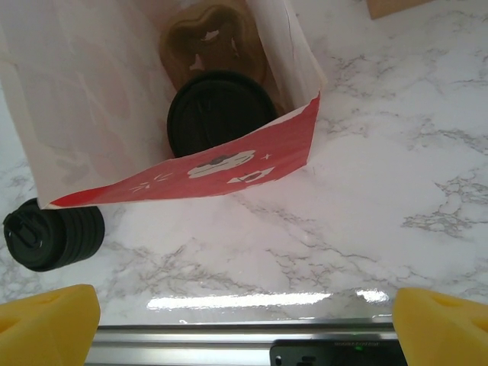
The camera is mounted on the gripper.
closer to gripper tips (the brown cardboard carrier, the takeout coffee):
the takeout coffee
